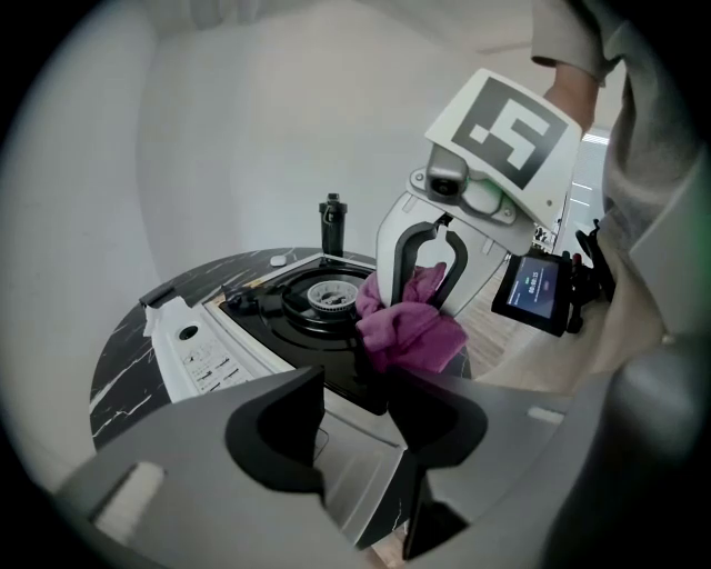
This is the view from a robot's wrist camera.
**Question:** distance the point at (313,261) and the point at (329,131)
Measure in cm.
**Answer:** The distance is about 84.7 centimeters.

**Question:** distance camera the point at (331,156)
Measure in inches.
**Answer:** 30.2 inches, roughly.

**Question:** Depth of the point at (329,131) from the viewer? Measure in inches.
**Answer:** The camera is 27.3 inches from the point at (329,131).

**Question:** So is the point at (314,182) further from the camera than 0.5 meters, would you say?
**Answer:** Yes.

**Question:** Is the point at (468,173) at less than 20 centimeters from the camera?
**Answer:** Yes.

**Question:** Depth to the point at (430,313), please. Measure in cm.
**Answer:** About 11.3 centimeters from the camera.

